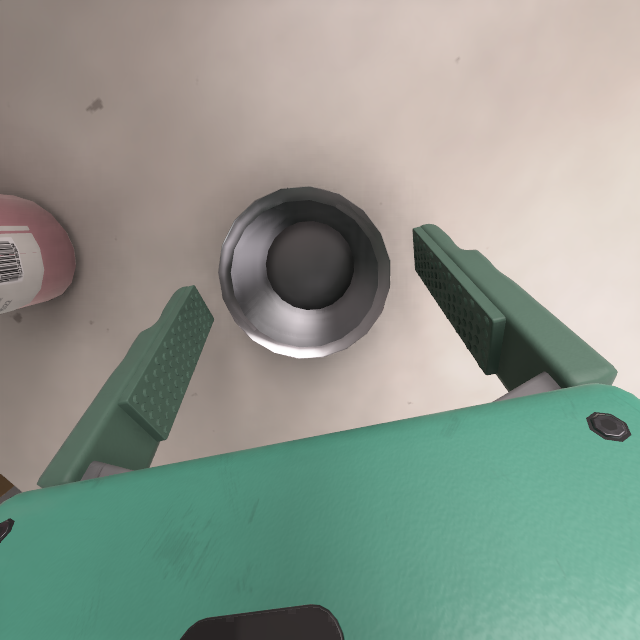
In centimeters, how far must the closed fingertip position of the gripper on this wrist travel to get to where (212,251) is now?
6.9

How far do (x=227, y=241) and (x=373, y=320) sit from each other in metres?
0.08

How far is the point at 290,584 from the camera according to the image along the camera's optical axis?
0.04 m

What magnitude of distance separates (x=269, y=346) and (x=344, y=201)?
76 millimetres

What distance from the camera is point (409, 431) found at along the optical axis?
4.5 centimetres

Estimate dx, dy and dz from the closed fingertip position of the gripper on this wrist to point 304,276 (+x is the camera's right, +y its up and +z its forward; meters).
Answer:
(-0.002, 0.006, 0.035)

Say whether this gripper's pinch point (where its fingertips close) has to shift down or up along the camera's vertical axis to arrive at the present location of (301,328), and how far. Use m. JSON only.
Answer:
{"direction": "down", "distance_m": 0.025}

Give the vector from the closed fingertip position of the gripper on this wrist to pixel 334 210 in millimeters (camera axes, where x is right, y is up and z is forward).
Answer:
(14, 29, -10)

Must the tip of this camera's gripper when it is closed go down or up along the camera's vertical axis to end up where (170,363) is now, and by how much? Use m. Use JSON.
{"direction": "down", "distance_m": 0.037}

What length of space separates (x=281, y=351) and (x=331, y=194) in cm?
7.7

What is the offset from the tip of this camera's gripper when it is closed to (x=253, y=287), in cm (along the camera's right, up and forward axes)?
(-2.9, -0.3, 1.7)

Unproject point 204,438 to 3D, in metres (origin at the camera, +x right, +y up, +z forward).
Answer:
(-0.085, -0.087, 0.219)

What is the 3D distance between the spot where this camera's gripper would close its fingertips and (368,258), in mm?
33

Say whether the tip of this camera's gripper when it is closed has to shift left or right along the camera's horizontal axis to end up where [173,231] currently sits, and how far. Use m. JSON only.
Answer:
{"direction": "left", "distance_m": 0.079}

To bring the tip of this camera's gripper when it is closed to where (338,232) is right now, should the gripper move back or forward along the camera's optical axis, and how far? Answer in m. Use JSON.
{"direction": "forward", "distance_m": 0.027}

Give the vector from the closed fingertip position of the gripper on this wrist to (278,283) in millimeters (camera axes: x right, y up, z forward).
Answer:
(-18, 2, 37)

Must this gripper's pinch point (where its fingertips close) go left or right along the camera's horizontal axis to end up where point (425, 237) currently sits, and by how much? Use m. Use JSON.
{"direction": "right", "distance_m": 0.051}

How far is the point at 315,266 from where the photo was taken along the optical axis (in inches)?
6.99

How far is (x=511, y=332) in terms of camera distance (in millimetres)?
75

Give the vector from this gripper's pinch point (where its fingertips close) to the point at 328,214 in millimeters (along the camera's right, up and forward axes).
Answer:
(11, 31, 1)
